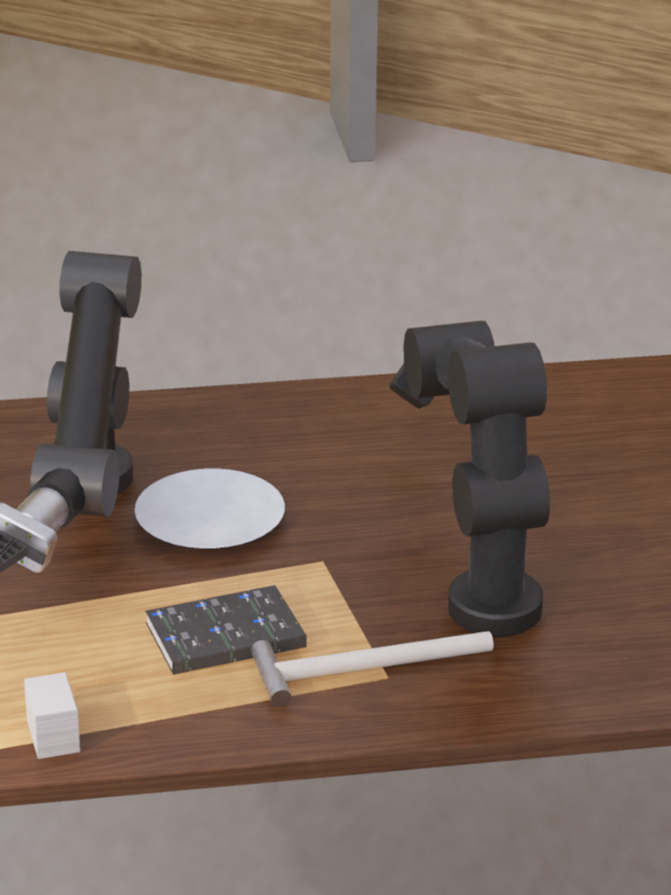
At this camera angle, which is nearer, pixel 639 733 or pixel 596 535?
pixel 639 733

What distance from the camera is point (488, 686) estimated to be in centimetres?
299.6

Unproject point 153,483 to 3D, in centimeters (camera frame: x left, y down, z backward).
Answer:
(26.1, 5.2, -337.8)

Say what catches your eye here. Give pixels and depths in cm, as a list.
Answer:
- plate (210, 508): 335.2 cm
- hammer (357, 661): 300.6 cm

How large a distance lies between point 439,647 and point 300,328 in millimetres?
2376

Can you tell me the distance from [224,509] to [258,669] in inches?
15.69

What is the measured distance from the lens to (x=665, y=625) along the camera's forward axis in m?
3.12

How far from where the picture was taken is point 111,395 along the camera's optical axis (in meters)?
3.22

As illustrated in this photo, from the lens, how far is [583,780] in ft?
12.94

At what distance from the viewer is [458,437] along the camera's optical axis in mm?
3536

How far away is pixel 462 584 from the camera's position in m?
3.13

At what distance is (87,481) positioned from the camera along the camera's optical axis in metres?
3.08

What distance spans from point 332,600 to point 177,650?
24.5 centimetres

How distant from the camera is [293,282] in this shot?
217.92 inches

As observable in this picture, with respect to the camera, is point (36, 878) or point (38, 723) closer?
point (38, 723)

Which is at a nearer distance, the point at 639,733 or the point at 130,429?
the point at 639,733

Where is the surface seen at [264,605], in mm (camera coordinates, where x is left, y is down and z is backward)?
(94, 208, -3114)

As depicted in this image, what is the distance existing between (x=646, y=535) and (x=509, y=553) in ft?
1.08
